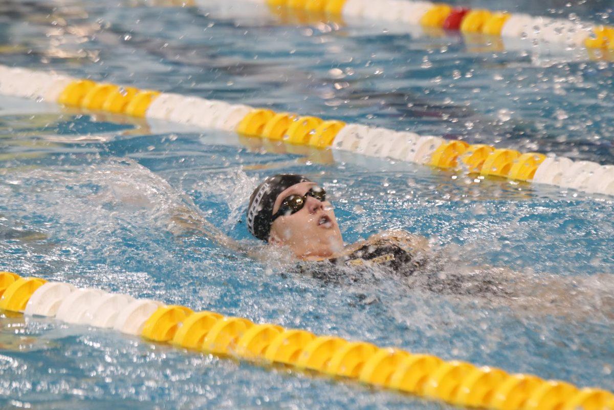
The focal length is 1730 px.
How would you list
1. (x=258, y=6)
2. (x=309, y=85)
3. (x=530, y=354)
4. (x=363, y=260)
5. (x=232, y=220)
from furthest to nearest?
(x=258, y=6) > (x=309, y=85) > (x=232, y=220) > (x=363, y=260) > (x=530, y=354)

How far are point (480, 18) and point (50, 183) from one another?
749 centimetres

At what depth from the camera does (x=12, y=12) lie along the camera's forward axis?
58.9 feet

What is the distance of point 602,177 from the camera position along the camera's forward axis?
8.98 meters

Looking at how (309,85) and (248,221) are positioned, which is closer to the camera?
(248,221)

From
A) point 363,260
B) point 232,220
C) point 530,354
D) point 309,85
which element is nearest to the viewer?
point 530,354

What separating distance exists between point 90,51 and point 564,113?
5160mm

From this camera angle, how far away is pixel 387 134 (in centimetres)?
1050

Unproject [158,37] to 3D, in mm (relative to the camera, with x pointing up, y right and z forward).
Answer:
(1540, -1361, 15859)

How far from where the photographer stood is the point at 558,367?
512 centimetres

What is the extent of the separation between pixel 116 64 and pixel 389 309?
8547mm

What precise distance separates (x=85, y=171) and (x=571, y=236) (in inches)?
117

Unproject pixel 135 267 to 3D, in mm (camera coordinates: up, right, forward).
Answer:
(-257, -700, 7062)

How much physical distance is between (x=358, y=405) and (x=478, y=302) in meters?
1.30

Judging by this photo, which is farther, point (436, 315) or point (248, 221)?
point (248, 221)

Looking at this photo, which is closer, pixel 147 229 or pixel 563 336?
pixel 563 336

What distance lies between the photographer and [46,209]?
8281mm

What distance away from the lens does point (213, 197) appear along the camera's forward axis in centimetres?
898

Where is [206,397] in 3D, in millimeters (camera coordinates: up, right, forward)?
(-547, -284, 4902)

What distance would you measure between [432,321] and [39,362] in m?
1.31

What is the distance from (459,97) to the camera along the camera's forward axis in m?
12.1

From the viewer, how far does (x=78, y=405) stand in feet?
16.0

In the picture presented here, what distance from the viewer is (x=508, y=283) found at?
638 centimetres
